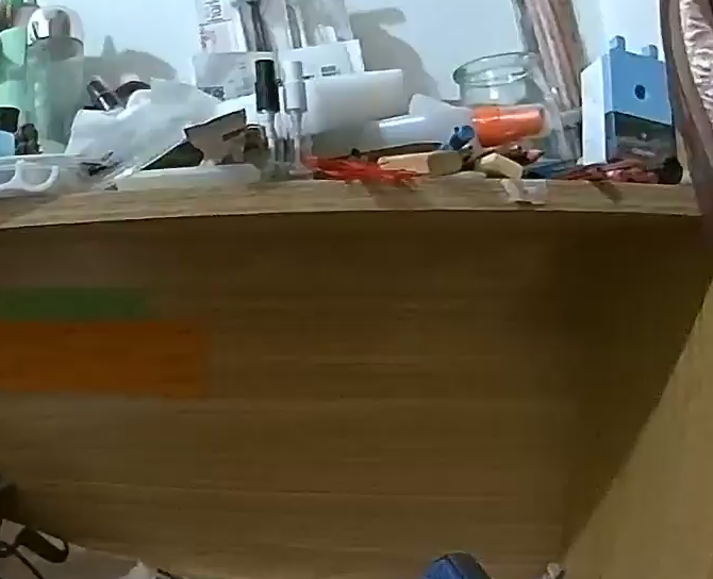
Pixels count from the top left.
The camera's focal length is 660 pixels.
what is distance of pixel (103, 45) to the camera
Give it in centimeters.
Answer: Roughly 51.7 cm
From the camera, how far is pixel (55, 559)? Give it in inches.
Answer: Roughly 17.2 in
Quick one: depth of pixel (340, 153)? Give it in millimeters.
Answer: Roughly 347 mm
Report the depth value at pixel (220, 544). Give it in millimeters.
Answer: Roughly 522 mm
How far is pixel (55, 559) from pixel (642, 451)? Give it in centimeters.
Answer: Roughly 44.5 cm
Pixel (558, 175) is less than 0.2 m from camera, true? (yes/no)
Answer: No
